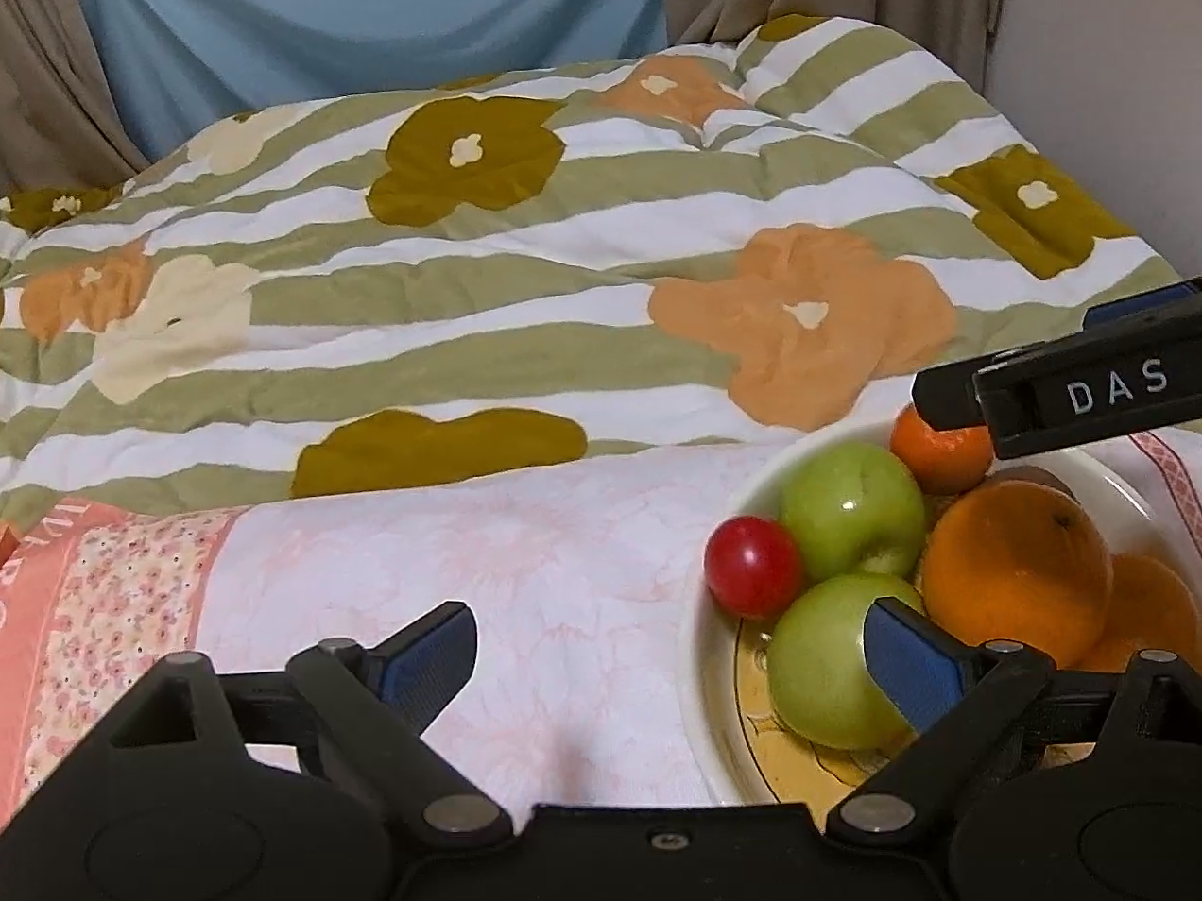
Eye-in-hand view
If the large orange near (1017, 569) is tapped gently on its right side as the camera sees it, so it shifts a bit, are the red fruit near (753, 566) and the large orange near (1017, 569) closer together or further apart afterwards? closer together
If the red fruit near (753, 566) were pulled directly toward the large orange near (1017, 569), would it move to the left or right in the image? right
